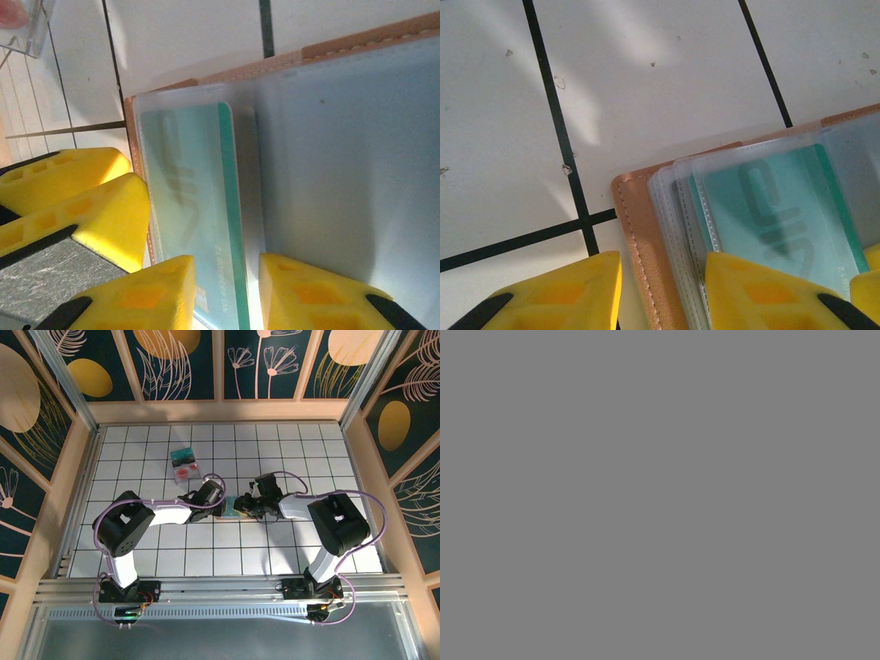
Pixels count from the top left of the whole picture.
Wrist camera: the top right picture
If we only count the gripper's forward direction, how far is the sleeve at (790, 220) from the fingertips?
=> 17mm.
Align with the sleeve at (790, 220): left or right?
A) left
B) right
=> B) right
